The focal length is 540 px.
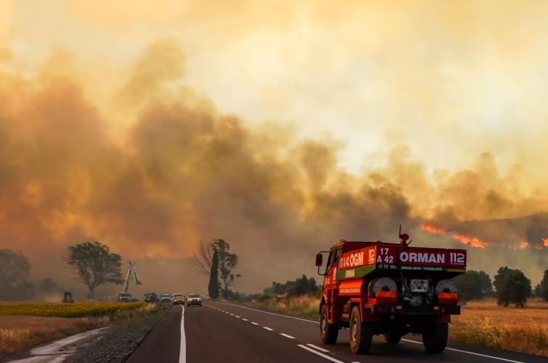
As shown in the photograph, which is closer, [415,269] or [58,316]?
[415,269]

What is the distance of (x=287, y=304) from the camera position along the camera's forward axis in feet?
201

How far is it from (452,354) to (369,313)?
280cm

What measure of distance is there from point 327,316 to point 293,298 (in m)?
50.5

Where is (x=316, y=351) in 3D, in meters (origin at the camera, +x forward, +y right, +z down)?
(15.40, 1.22, 4.85)

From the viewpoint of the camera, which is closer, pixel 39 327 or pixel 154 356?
pixel 154 356

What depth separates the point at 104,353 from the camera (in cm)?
1656

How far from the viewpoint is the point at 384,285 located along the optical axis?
14.7m

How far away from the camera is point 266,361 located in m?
13.0

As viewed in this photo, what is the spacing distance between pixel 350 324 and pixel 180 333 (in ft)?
33.4

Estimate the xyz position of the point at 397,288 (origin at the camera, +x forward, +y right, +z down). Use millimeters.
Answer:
(15012, 3439, 2981)

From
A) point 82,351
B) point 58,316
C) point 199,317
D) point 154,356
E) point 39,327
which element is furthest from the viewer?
point 58,316

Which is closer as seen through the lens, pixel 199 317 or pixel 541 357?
pixel 541 357

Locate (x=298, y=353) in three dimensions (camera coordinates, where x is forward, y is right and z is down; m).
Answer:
(14.95, 0.68, 4.75)

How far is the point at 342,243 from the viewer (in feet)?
59.9

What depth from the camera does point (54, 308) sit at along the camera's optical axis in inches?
2543

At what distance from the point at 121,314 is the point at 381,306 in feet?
121

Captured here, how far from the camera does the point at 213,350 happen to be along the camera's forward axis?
16064 mm

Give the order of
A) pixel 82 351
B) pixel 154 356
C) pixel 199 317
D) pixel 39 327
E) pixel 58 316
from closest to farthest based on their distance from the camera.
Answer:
pixel 154 356 → pixel 82 351 → pixel 39 327 → pixel 199 317 → pixel 58 316

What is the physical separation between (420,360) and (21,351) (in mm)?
15511

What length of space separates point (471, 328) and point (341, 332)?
7.15 meters

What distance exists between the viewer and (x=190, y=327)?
27893 millimetres

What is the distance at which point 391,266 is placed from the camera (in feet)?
47.9
